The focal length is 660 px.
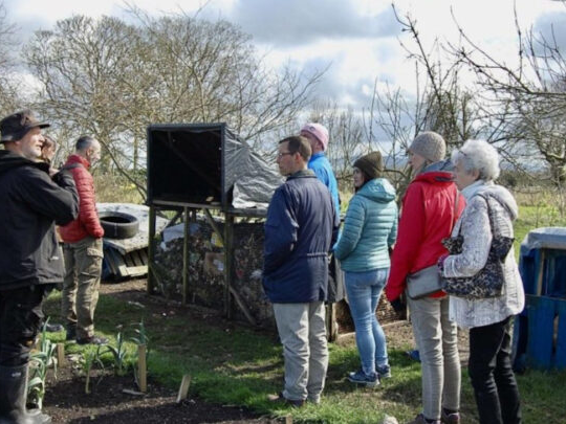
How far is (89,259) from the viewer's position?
5796 mm

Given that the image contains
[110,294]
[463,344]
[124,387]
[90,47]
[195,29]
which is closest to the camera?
[124,387]

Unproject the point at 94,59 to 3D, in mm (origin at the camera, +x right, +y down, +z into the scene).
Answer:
(-3622, -2947, 12778)

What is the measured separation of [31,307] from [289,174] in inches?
69.5

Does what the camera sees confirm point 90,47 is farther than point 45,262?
Yes

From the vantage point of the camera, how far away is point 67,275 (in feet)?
19.6

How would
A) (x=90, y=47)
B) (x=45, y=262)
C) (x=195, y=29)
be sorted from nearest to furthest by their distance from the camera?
(x=45, y=262) < (x=195, y=29) < (x=90, y=47)

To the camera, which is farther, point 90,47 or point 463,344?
point 90,47

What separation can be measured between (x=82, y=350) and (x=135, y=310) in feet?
6.86

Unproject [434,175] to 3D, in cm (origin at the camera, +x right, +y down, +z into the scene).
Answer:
(90, -22, 390)

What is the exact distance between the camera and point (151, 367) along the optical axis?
5.09 m

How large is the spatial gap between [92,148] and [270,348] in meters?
2.44

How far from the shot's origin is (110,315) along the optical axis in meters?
7.41

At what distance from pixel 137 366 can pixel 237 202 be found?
264cm

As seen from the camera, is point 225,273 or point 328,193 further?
point 225,273

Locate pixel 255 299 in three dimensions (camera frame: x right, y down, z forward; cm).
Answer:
(-30, 94, 706)

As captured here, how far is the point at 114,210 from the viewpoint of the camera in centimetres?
1001

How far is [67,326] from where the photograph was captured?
6.06 metres

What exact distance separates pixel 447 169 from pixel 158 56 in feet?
28.1

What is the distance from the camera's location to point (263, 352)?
20.1 feet

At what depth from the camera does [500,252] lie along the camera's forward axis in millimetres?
3454

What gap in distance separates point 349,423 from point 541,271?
243 centimetres

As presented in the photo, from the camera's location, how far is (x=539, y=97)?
5168 millimetres
